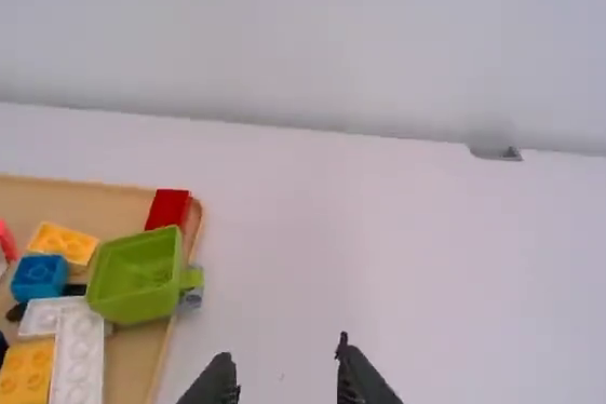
- For a person standing where the camera is and facing the same way, which hand, right or left, is nearer to the long white block at (76, 387)?
- Left
- If this photo were rotated 180 degrees, would the long white block at (76, 387) end up right of centre?
- Yes
